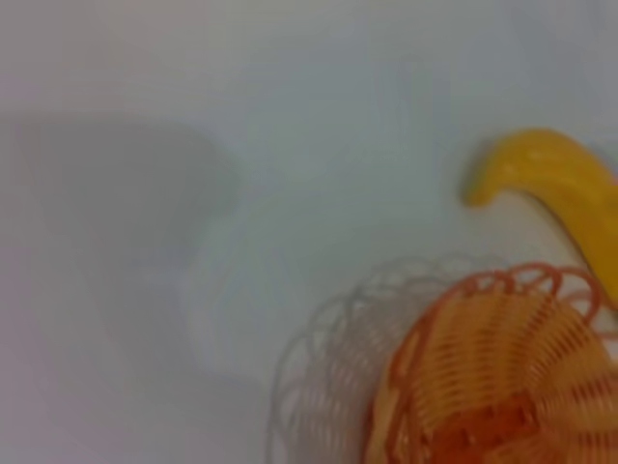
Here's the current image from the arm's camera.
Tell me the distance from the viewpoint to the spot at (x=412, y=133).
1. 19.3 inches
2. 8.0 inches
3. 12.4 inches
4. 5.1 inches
3
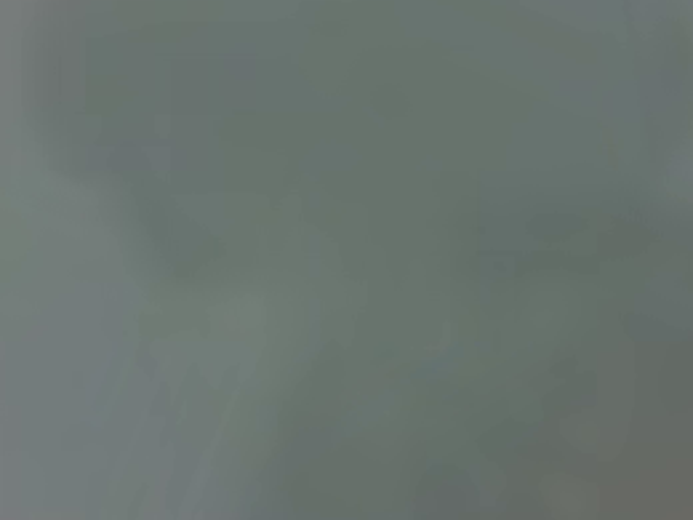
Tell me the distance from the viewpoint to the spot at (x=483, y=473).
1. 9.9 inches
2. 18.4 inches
1
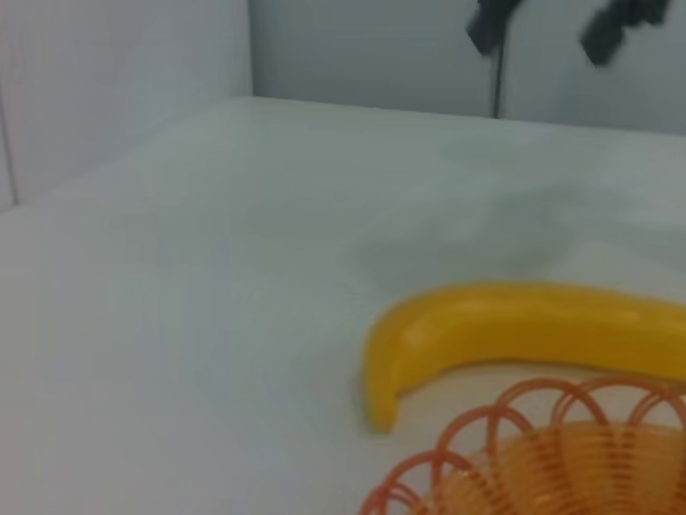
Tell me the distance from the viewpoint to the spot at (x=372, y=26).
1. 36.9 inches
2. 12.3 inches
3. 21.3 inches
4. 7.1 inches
1
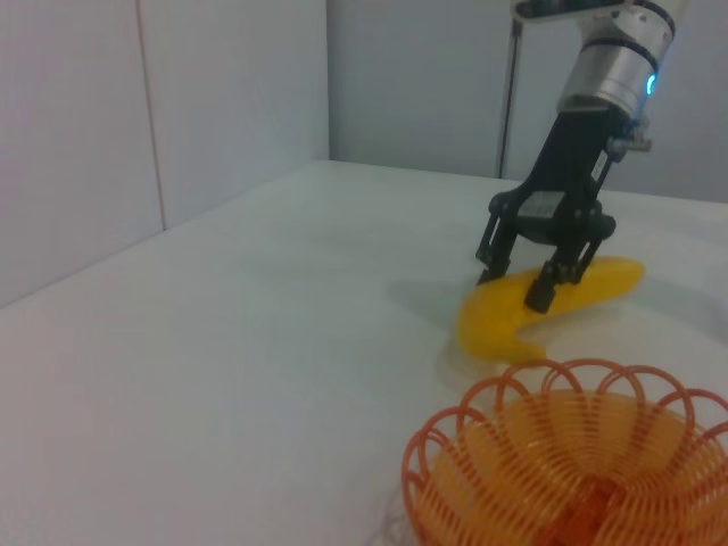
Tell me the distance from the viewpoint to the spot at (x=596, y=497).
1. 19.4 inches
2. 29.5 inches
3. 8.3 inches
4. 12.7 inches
4
